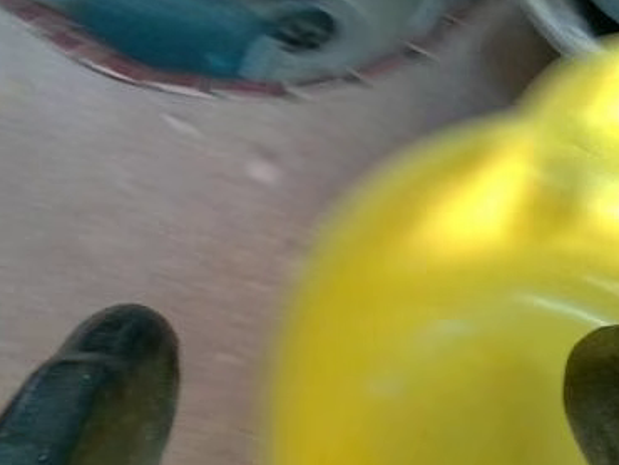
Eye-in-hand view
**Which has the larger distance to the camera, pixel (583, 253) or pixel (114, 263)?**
pixel (114, 263)

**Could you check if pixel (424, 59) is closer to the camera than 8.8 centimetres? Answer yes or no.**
no

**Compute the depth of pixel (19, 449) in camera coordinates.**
6.2 centimetres

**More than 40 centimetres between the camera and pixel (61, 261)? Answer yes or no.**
no

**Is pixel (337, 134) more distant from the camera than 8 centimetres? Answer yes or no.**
yes

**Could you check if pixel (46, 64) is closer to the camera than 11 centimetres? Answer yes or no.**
no

